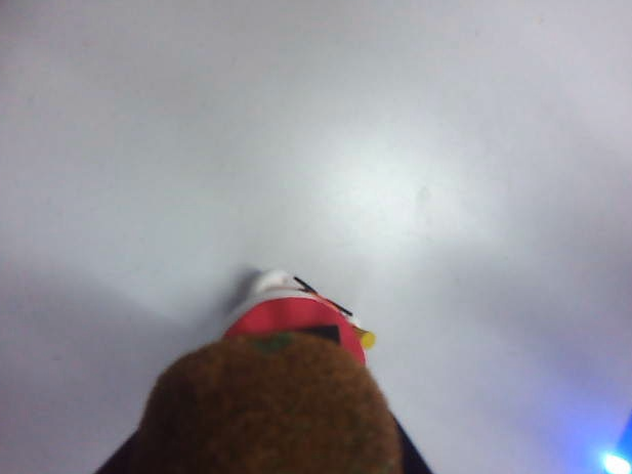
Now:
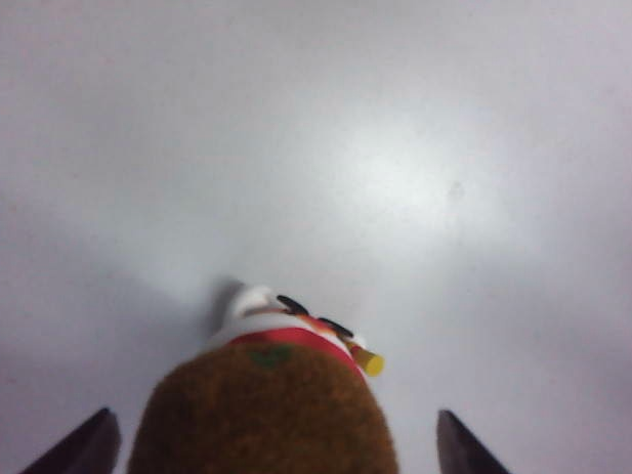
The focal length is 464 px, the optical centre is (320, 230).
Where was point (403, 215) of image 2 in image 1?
[382, 215]
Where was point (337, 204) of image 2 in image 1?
[328, 207]
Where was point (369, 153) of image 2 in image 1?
[352, 166]
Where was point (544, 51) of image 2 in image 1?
[489, 81]
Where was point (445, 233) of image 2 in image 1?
[416, 229]
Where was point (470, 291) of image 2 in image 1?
[440, 276]
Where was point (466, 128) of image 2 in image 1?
[430, 144]
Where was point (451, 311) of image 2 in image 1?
[425, 293]
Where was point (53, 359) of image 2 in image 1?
[102, 339]
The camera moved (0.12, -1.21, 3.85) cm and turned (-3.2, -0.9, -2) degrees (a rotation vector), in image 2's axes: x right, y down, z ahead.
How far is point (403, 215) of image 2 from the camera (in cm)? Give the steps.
In image 1: (382, 215)
Lens distortion: small
With the camera's turn undone = (382, 215) rotated by (3.2, 0.9, 2) degrees = (391, 191)
Disparity in y = 191 - 215 = -24 px
Pixels from centre = 191 - 230 = -39 px
Depth = (focal length × move down - pixels from centre × move ahead) / disparity = (464 × (-1.21) - (-39) × 3.85) / (-24) = (-561.44 - (-150.15)) / (-24) = -411.29 / (-24) = 17.1 cm
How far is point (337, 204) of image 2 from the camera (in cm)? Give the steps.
In image 1: (328, 207)
Lens distortion: small
With the camera's turn undone = (328, 207) rotated by (3.2, 0.9, 2) degrees = (337, 181)
Disparity in y = 181 - 204 = -23 px
Pixels from centre = 181 - 230 = -49 px
Depth = (focal length × move down - pixels from centre × move ahead) / disparity = (464 × (-1.21) - (-49) × 3.85) / (-23) = (-561.44 - (-188.65)) / (-23) = -372.79 / (-23) = 16.2 cm
